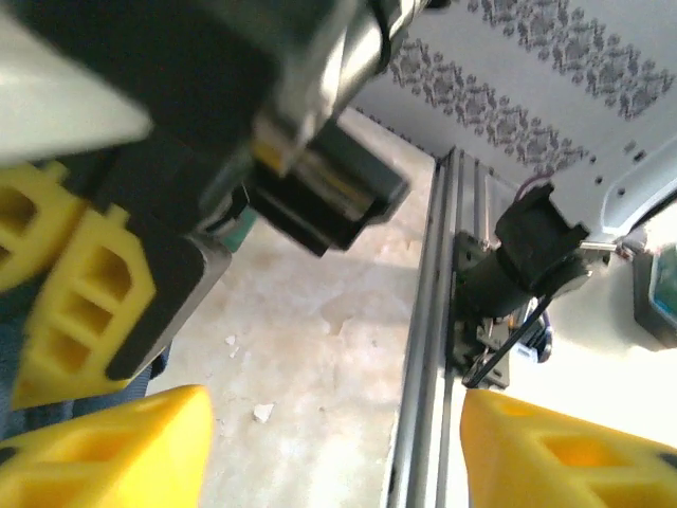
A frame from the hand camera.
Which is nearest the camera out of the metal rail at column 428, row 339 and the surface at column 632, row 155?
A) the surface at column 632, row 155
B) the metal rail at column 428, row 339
A
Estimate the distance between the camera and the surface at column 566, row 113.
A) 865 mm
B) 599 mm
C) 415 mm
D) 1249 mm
B
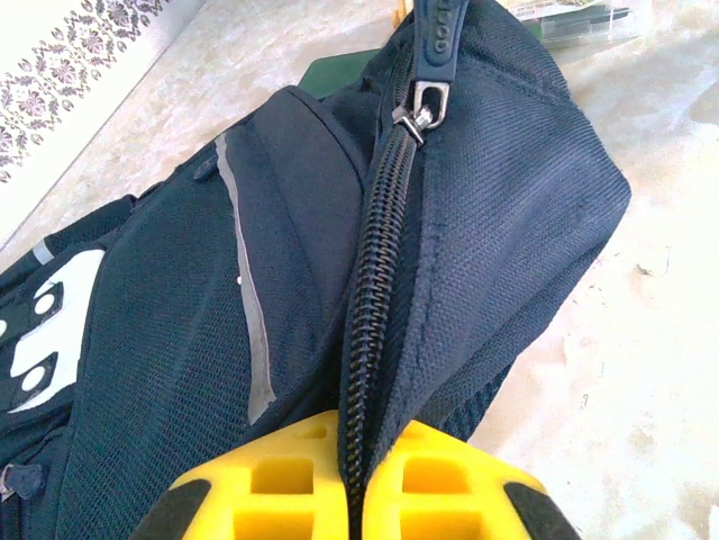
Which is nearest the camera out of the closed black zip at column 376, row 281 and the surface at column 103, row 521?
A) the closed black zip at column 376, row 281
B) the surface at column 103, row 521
A
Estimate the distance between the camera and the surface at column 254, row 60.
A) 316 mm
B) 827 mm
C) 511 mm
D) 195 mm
C
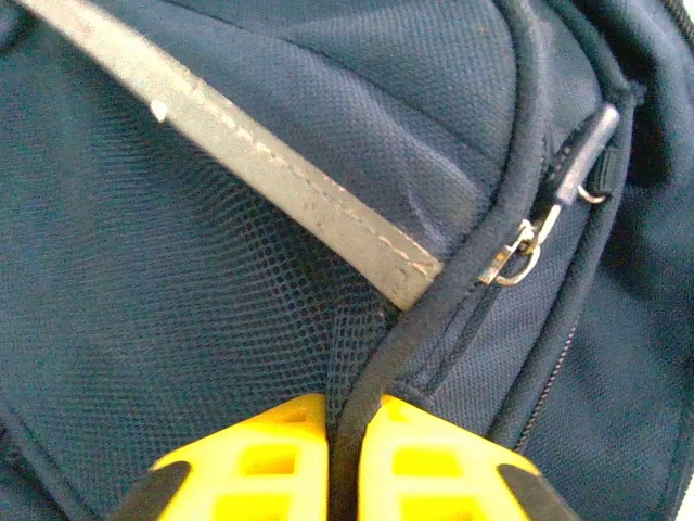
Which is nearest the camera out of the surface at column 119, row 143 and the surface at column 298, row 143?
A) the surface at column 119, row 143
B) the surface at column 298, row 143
B
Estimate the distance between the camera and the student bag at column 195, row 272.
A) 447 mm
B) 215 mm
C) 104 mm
C
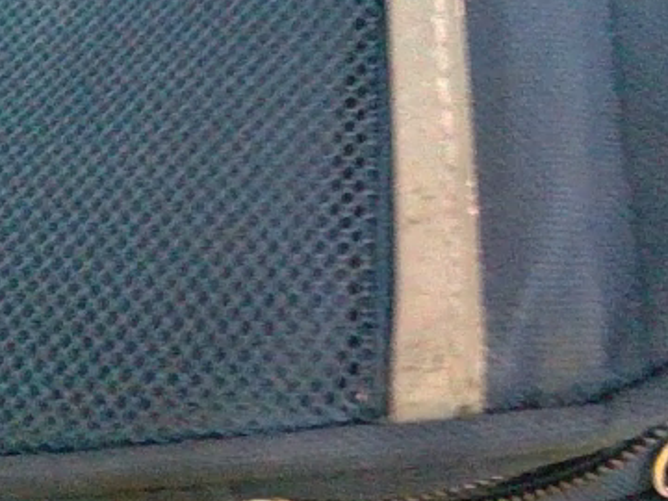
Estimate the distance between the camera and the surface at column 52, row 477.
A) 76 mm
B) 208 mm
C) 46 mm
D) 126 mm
A
